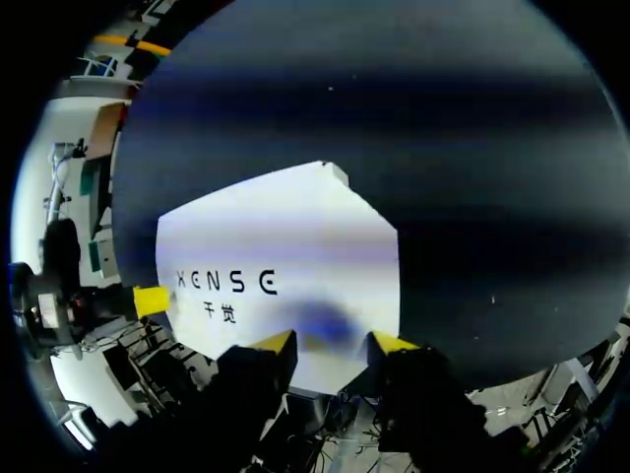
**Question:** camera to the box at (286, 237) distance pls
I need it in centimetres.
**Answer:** 11.4

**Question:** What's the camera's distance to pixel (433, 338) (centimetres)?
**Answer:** 13.7

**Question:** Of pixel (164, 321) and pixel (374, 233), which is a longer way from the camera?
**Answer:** pixel (164, 321)

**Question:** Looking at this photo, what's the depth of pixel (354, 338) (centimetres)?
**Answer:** 11.1

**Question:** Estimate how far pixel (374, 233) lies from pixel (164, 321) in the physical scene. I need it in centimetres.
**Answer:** 41.0

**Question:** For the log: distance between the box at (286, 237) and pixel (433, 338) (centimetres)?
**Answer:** 13.1

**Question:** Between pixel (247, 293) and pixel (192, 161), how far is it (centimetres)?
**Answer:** 18.4

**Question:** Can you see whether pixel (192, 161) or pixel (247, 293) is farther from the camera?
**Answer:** pixel (192, 161)

